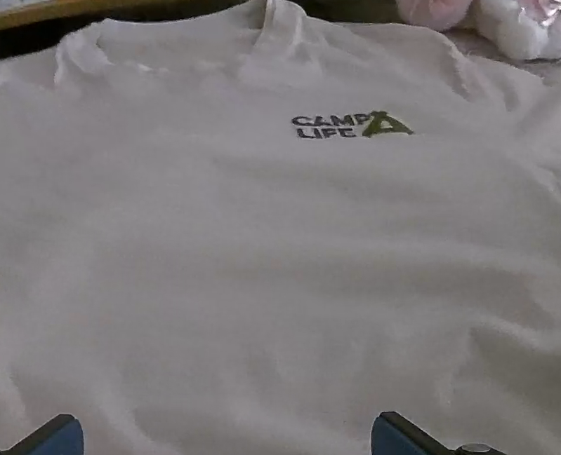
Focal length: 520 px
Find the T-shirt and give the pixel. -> (193, 246)
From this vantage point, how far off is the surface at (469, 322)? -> 225 mm
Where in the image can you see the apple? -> I don't see the apple anywhere in the frame.
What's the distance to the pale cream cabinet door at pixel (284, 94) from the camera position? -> I can't spot any pale cream cabinet door.
